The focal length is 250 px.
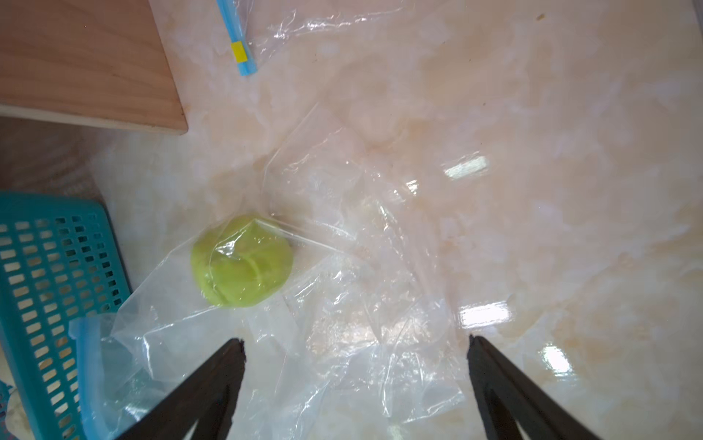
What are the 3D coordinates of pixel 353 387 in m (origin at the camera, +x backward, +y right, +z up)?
(-0.235, 0.001, -0.155)

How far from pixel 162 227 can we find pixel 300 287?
176 mm

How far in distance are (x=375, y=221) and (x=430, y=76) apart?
0.109 m

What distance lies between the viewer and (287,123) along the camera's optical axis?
215 mm

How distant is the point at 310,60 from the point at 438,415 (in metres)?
0.302

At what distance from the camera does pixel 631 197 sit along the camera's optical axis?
0.514 ft

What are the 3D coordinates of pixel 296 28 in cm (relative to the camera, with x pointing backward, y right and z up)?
(-20.1, -4.6, 14.1)

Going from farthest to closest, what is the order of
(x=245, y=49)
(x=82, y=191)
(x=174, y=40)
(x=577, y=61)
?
(x=82, y=191)
(x=174, y=40)
(x=245, y=49)
(x=577, y=61)

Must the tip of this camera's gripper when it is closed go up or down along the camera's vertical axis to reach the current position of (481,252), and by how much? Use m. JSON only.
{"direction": "up", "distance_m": 0.023}

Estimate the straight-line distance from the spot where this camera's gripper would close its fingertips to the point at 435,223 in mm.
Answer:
124

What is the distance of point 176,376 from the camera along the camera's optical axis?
29.3cm

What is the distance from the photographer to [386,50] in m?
0.184

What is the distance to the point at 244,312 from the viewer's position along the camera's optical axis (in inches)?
10.21

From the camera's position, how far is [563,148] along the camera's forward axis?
0.163 m

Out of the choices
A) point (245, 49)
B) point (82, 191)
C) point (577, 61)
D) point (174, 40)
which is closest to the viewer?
point (577, 61)

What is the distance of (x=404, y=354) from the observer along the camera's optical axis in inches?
8.48

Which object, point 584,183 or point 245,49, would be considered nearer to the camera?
point 584,183

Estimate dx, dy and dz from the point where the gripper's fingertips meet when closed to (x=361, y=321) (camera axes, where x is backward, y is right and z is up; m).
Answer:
(-0.127, 0.008, -0.040)

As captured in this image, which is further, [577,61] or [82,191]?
[82,191]

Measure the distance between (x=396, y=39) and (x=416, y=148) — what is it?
2.97 inches

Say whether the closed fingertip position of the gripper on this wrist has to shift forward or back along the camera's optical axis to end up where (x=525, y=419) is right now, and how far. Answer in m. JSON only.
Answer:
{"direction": "back", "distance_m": 0.027}

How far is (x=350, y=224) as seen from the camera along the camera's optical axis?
0.696 feet

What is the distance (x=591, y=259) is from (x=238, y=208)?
28.8cm

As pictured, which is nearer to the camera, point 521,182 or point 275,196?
point 521,182

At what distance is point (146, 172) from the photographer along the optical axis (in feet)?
0.887

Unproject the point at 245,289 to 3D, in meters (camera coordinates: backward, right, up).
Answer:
(-0.177, -0.077, -0.051)

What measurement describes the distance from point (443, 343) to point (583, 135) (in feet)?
0.562
